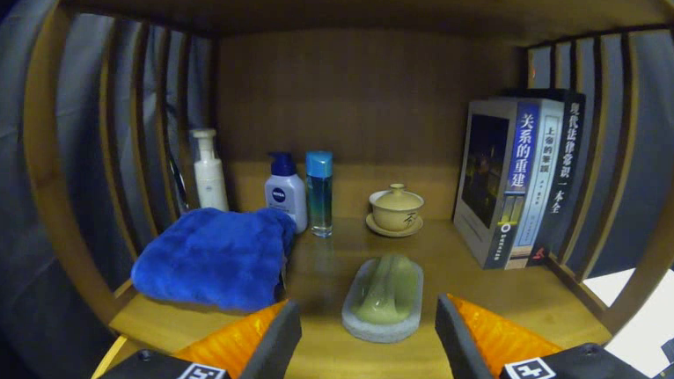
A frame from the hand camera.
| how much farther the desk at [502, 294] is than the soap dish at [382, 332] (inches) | 2.2 |
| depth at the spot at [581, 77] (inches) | 9.3 |
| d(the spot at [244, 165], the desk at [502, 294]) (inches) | 18.4 |
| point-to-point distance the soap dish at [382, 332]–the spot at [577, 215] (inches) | 11.1 |
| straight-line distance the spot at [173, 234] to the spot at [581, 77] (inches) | 21.8 |
